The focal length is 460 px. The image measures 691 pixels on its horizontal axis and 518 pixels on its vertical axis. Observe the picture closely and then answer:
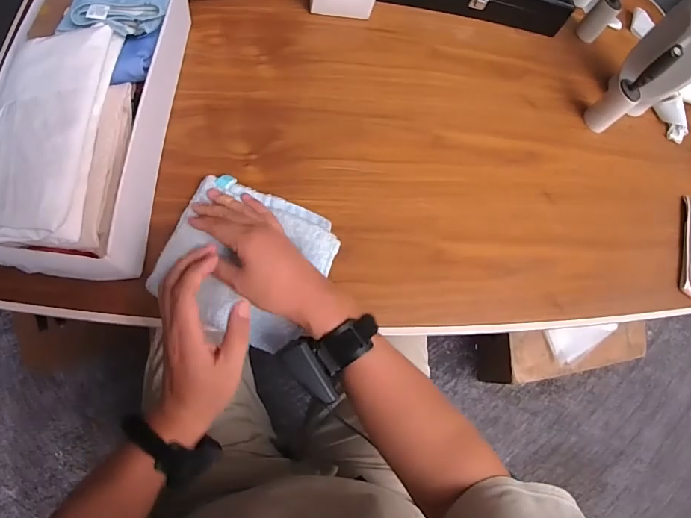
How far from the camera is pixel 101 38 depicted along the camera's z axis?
0.40m

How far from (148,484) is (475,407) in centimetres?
111.3

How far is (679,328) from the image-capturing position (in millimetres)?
1530

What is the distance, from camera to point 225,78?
0.57 metres

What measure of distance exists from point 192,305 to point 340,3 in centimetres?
46.3

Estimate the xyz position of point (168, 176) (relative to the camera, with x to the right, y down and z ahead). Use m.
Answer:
(-0.216, -0.097, 0.523)

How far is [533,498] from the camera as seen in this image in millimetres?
354

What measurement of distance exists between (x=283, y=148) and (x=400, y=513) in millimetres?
483

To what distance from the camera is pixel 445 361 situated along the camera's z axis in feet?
4.17

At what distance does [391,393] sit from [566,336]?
93.2cm

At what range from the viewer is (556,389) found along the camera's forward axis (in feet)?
4.41

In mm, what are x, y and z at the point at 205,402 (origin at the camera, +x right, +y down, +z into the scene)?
(-125, 132, 388)

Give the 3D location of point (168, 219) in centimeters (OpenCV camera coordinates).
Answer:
(-21.0, -4.5, 51.5)

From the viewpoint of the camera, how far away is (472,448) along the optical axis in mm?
391

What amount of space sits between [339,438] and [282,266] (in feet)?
1.01

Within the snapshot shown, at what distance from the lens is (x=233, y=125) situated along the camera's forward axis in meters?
0.56

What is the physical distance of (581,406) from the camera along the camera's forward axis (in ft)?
4.46
